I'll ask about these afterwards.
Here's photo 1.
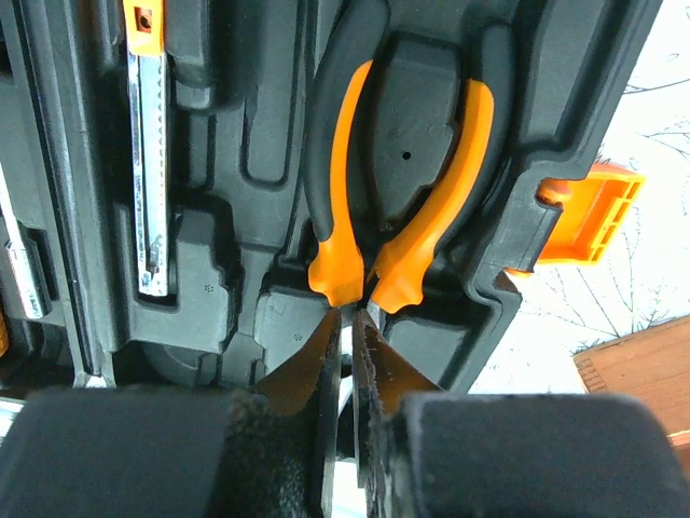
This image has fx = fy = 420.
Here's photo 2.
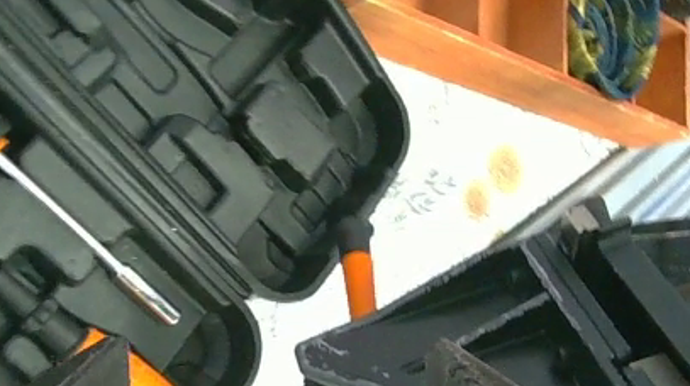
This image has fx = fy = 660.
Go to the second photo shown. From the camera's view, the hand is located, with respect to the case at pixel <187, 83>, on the right.
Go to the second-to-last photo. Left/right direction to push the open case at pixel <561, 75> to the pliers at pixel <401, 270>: left.
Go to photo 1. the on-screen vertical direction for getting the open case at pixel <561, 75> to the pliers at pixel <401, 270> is down
